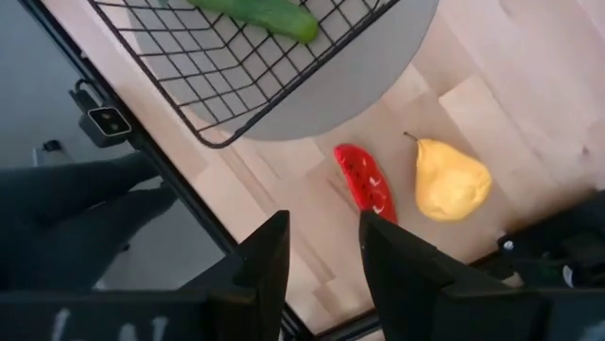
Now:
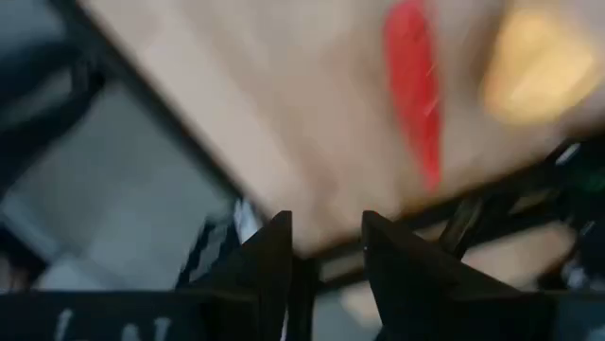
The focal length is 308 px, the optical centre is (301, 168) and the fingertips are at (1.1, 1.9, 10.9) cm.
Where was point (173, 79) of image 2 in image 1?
[212, 195]
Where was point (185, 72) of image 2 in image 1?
[219, 192]
